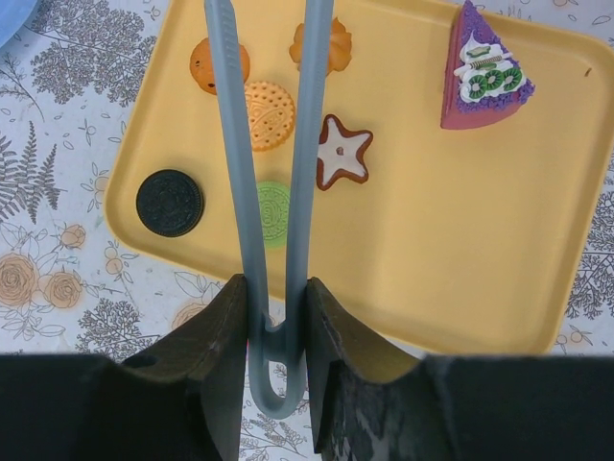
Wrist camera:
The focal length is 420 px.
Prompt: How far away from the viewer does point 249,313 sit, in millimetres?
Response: It's about 137 mm away.

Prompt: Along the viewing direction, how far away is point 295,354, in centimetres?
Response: It's 13.7 cm away.

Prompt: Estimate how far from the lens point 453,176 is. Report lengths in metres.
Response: 0.282 m.

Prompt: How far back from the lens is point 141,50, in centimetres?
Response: 30.1 cm, roughly.

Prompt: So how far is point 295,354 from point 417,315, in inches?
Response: About 6.2 in.

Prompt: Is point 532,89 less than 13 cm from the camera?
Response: no

